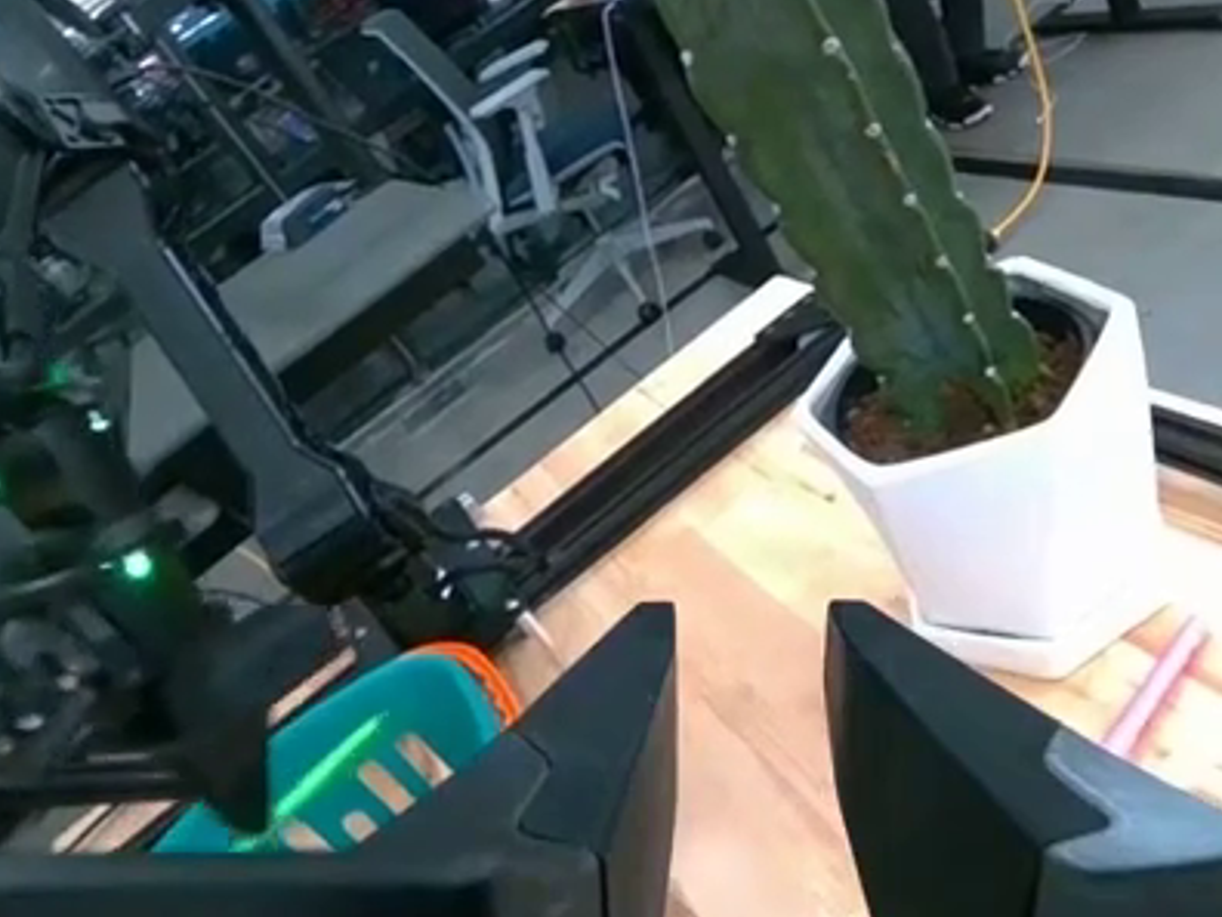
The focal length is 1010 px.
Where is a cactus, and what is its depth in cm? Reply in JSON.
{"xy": [776, 10], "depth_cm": 31.1}
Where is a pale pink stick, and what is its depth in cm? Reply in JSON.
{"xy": [1146, 705], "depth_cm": 41.4}
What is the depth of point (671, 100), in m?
2.68
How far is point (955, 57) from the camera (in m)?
3.03
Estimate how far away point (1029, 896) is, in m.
0.06
